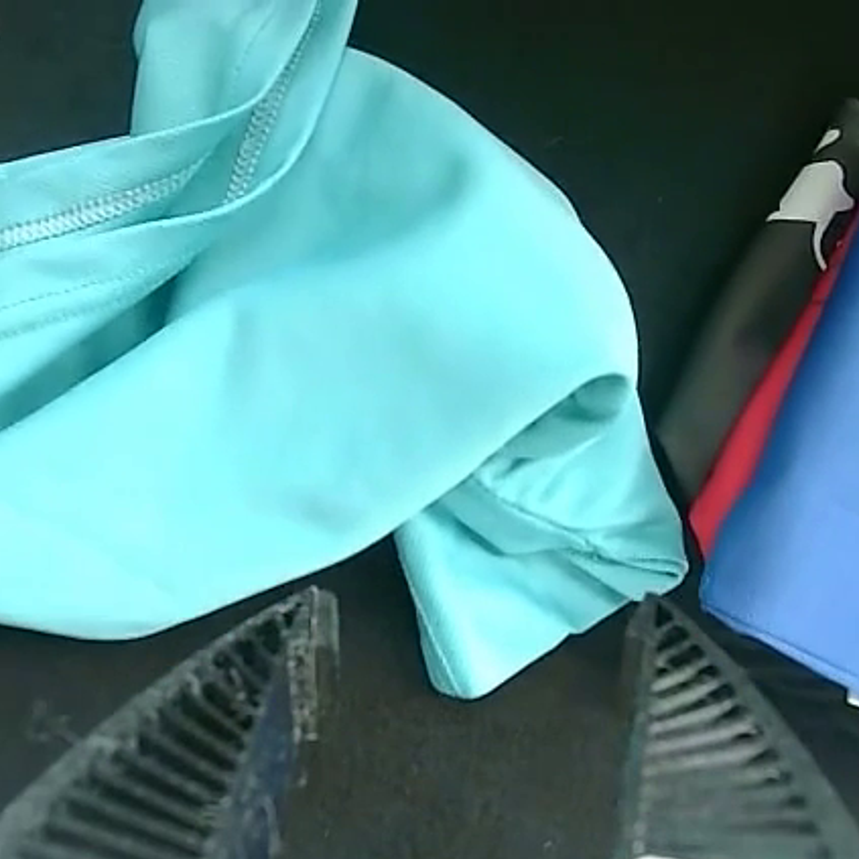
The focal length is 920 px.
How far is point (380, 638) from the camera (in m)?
0.290
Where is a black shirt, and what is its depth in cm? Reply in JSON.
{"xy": [740, 327], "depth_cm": 28.3}
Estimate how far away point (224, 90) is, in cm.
25.7
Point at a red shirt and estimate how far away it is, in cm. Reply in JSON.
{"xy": [760, 427], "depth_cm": 26.6}
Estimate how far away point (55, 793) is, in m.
0.092
